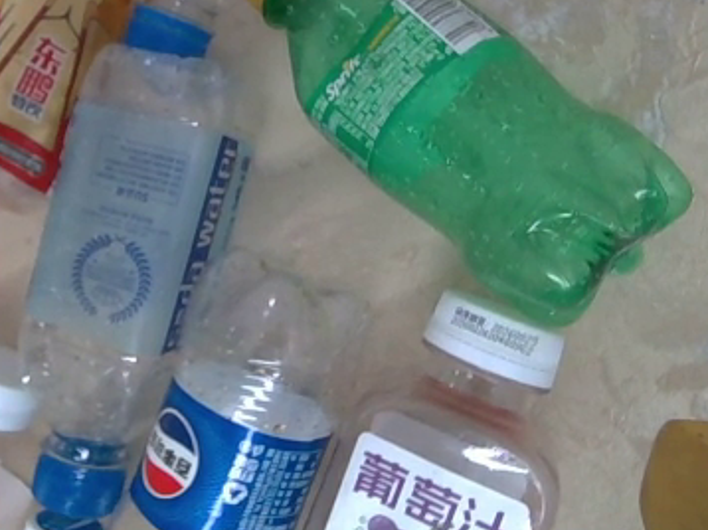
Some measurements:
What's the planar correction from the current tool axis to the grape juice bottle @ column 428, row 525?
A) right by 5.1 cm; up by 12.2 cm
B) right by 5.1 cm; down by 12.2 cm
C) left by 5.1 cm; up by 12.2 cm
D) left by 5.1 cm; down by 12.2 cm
B)
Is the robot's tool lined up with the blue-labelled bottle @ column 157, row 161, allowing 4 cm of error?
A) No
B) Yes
A)
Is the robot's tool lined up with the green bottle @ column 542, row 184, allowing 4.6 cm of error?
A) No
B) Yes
A)
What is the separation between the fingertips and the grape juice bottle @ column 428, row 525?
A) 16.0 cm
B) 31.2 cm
A)
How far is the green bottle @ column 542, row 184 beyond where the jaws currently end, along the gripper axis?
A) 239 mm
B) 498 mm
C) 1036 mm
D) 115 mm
D)
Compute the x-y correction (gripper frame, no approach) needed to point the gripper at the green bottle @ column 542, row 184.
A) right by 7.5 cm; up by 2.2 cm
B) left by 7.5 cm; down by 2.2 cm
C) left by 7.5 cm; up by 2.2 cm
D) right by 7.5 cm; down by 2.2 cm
D)
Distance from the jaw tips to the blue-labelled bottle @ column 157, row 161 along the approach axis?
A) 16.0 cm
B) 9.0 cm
A)
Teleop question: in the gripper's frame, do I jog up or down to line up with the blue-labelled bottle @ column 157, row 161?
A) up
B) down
B)
